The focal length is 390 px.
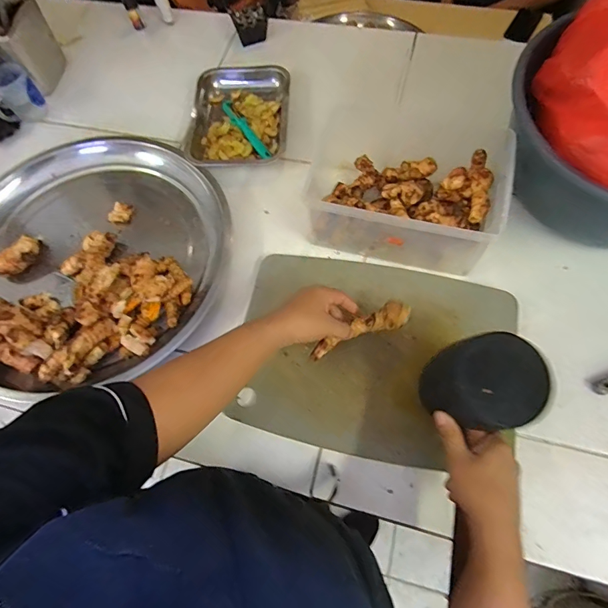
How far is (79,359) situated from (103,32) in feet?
2.694

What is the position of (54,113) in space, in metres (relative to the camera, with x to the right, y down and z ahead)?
(-0.557, -0.424, 0.872)

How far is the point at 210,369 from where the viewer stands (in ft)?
1.418

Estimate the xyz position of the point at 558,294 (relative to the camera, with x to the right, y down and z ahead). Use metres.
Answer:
(0.392, -0.014, 0.600)

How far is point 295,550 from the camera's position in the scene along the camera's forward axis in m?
0.319

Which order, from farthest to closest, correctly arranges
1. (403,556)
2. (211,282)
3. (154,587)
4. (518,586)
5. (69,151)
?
(403,556), (69,151), (211,282), (518,586), (154,587)

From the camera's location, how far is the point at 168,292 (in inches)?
23.93

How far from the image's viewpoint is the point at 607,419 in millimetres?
521

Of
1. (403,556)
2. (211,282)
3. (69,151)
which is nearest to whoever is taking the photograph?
(211,282)

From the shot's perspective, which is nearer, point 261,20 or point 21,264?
point 21,264

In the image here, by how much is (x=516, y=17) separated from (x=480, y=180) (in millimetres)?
1095

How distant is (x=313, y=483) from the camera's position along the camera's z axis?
51.8 centimetres

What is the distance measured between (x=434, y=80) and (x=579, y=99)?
0.371 meters

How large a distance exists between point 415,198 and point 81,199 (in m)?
0.631

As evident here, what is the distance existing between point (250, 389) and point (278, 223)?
29.4cm

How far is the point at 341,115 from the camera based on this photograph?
0.678 metres

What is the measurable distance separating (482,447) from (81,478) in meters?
0.386

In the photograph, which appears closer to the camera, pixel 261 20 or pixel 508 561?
pixel 508 561

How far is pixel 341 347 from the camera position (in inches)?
22.41

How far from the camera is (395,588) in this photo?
1257 millimetres

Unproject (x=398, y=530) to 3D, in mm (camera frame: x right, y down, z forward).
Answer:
(323, 775, 1335)

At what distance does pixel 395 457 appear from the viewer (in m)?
0.519
